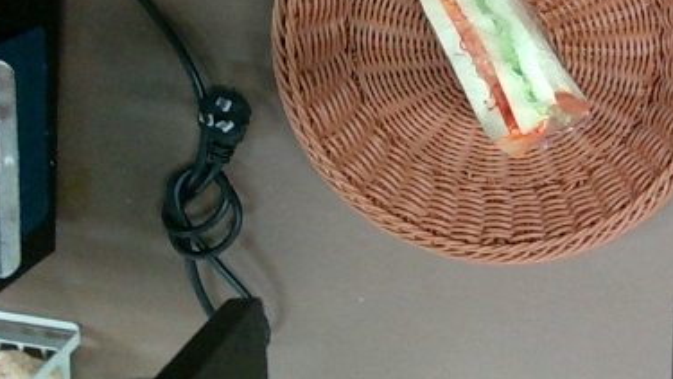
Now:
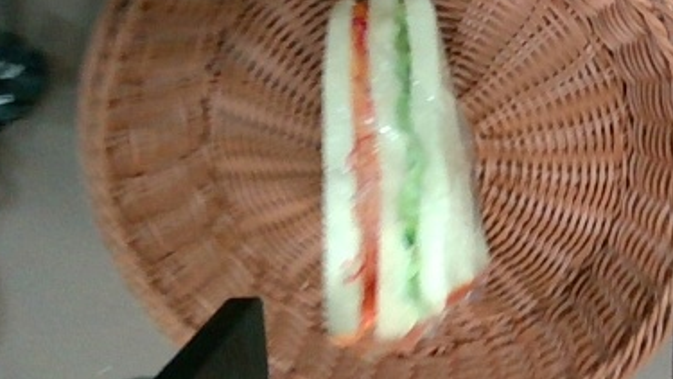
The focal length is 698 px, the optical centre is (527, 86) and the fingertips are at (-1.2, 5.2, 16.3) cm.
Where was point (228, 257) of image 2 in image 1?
[411, 174]
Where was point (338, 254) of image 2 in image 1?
[478, 99]
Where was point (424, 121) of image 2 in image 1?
[497, 2]
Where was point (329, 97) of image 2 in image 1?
[431, 17]
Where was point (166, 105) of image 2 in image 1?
[332, 82]
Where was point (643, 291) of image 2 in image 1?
out of view
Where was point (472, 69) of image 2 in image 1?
out of view
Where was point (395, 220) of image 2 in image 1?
[503, 64]
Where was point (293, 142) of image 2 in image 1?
[421, 75]
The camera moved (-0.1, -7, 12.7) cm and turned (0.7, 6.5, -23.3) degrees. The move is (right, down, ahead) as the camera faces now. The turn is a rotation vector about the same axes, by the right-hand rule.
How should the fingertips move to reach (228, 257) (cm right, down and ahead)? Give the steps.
Same point in image 1: (411, 174)
Lens distortion: small
Without the rotation = (411, 174) rotated by (-0.7, -6.5, 23.3) degrees = (301, 114)
Shift in y = 114 - 257 = -143 px
Pixels from centre = 114 - 86 = 28 px
Depth = (focal length · move down - pixels from centre · move ahead) / shift = (698 · (-7) - 28 · 12.7) / (-143) = (-4886 - 355.6) / (-143) = -5241.6 / (-143) = 36.7 cm
Right of the camera = (x - centre x) · depth / focal length = (228 - 527) · 36.7 / 698 = -15.7 cm
Down from the camera = (y - centre y) · depth / focal length = (257 - 86) · 36.7 / 698 = 9.0 cm
From the fingertips = (right, down, depth) - fingertips = (-15.7, 9.0, 36.7) - (-1.2, 5.2, 16.3) = (-14.5, 3.8, 20.4) cm
Between the fingers? no
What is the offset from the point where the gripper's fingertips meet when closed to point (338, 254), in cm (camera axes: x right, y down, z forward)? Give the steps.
Same point in image 1: (478, 99)
Lens distortion: small
Without the rotation = (478, 99) rotated by (-0.7, -6.5, 23.3) degrees = (397, 71)
Shift in y = 71 - 254 = -183 px
Pixels from centre = 71 - 86 = -15 px
Depth = (focal length · move down - pixels from centre · move ahead) / shift = (698 · (-7) - (-15) · 12.7) / (-183) = (-4886 - (-190.5)) / (-183) = -4695.5 / (-183) = 25.7 cm
Right of the camera = (x - centre x) · depth / focal length = (338 - 527) · 25.7 / 698 = -7.0 cm
Down from the camera = (y - centre y) · depth / focal length = (254 - 86) · 25.7 / 698 = 6.2 cm
From the fingertips = (right, down, depth) - fingertips = (-7.0, 6.2, 25.7) - (-1.2, 5.2, 16.3) = (-5.8, 1.0, 9.4) cm
Between the fingers? no
